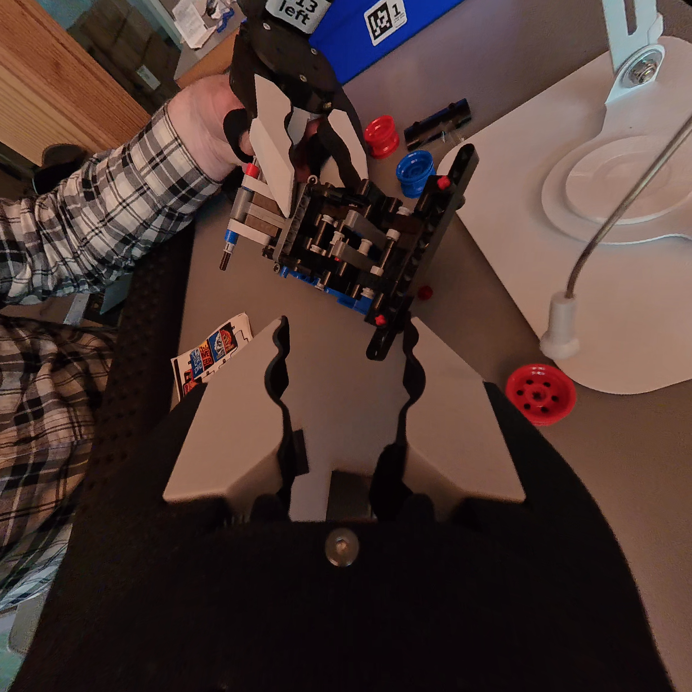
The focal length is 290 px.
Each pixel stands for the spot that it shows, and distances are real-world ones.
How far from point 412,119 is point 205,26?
607 millimetres

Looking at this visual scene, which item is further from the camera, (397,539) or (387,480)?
(387,480)

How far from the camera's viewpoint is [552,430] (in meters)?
0.159

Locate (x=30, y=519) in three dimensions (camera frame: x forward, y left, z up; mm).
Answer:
(281, 305, -168)

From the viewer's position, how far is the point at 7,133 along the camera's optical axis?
0.529 metres

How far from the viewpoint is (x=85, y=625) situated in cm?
4.4

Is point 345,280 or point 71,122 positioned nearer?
point 345,280

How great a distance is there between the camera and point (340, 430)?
0.701 ft

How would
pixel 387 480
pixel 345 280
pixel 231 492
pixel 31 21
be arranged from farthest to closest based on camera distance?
pixel 31 21 → pixel 387 480 → pixel 345 280 → pixel 231 492

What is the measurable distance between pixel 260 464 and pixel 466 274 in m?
0.196

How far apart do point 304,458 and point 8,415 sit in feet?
1.023

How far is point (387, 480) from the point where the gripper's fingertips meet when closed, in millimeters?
110

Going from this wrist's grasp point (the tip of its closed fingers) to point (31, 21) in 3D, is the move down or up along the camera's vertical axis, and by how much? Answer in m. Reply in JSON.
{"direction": "up", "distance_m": 0.526}

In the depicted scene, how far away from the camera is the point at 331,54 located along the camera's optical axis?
33.2 centimetres

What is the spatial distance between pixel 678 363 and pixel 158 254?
1.656 ft

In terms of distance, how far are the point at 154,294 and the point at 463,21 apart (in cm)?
45.3

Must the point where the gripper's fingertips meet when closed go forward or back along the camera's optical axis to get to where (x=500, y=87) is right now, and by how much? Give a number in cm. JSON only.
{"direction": "forward", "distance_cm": 10.0}

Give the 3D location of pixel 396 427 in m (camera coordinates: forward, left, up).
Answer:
(0.196, -0.034, -0.055)

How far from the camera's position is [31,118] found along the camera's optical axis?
0.511 m

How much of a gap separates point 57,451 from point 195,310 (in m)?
0.196

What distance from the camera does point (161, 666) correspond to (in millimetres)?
38

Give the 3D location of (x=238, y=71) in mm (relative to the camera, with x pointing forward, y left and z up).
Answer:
(192, 71, 181)

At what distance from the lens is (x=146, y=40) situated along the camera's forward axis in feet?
10.488

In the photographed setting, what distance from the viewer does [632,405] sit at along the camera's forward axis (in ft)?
0.485

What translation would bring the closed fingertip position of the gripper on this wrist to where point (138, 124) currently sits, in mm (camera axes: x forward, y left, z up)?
(478, 451, 466)

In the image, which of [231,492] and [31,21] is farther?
[31,21]

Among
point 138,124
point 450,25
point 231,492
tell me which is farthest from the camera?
point 138,124
